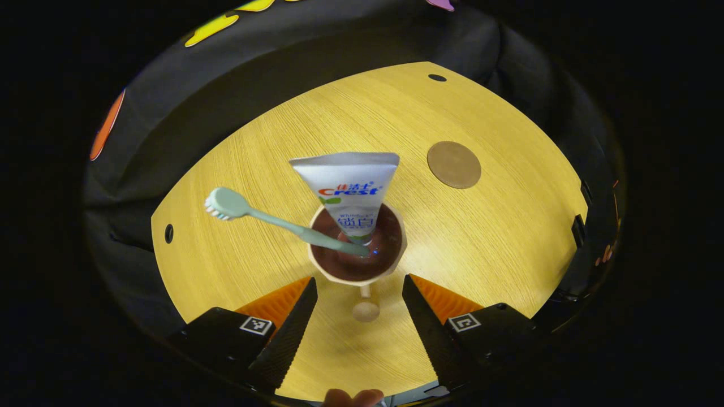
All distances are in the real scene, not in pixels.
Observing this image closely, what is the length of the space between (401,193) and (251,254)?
0.231 metres

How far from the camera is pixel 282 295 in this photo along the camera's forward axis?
0.108m

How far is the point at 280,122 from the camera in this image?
303 millimetres

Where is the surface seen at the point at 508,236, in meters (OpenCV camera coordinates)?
(0.220, 0.045, 0.200)

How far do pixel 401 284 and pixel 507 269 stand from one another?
0.164m

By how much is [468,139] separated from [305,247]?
0.330 m

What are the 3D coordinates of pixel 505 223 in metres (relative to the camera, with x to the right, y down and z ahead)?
(0.219, 0.023, 0.206)

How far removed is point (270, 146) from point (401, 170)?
0.763 ft

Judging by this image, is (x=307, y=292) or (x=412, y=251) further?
(x=412, y=251)

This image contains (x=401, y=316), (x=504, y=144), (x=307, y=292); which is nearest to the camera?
(x=307, y=292)

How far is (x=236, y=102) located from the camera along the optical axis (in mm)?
245

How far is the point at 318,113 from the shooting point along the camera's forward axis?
0.980ft

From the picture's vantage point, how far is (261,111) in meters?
0.308

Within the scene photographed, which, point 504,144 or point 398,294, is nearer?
point 398,294

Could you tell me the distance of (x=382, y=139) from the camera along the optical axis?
0.263 meters

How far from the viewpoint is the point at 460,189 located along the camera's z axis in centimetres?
22.8

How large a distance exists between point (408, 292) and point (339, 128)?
286mm

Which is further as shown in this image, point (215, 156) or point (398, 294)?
point (215, 156)

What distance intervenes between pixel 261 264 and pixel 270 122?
1.035ft

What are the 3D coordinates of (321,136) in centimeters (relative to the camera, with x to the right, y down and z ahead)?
(-6.4, -13.8, 27.6)

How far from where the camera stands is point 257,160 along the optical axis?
0.274 metres

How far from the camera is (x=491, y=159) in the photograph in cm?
24.1

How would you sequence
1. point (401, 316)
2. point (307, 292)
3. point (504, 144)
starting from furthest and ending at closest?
point (504, 144) → point (401, 316) → point (307, 292)
